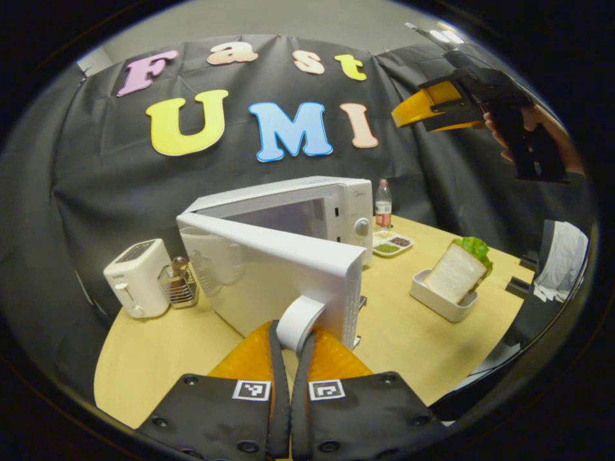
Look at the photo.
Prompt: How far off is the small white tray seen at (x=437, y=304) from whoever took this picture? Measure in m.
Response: 0.338 m.

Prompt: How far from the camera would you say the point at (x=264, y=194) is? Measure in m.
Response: 0.418 m.

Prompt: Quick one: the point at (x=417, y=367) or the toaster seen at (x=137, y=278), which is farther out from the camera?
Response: The toaster seen at (x=137, y=278).

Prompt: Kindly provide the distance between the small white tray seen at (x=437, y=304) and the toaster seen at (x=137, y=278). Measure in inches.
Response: 26.5 in.

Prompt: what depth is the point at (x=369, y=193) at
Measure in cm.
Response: 49.3 cm.

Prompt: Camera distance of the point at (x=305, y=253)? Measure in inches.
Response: 5.0 in.

